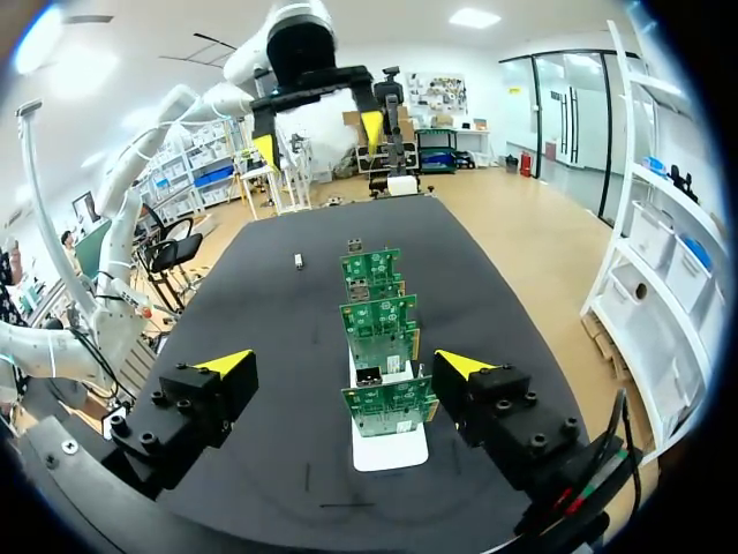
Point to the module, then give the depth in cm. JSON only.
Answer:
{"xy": [298, 261], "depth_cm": 53.8}

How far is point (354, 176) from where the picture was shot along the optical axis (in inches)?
150.18

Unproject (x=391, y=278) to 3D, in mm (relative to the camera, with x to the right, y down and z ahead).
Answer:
(42, 10, 276)

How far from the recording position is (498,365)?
0.865 feet

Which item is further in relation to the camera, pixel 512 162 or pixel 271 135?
pixel 512 162

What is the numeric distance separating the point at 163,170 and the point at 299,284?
5530 mm

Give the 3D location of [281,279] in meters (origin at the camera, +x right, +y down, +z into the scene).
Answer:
(-0.156, 0.021, 0.508)

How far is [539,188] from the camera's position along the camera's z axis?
2679 millimetres

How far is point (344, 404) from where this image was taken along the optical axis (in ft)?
0.875

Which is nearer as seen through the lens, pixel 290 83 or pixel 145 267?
pixel 290 83

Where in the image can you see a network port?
[369, 374]

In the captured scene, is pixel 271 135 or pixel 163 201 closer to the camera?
pixel 271 135

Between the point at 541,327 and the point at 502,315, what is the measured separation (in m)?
1.123

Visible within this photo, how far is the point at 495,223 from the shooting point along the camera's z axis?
2.032 metres

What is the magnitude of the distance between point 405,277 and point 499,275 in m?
0.185

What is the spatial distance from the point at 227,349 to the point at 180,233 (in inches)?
97.97

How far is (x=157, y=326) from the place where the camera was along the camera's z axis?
5.017 feet

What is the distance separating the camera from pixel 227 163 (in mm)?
3776

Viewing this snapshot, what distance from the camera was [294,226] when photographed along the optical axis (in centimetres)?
72.5
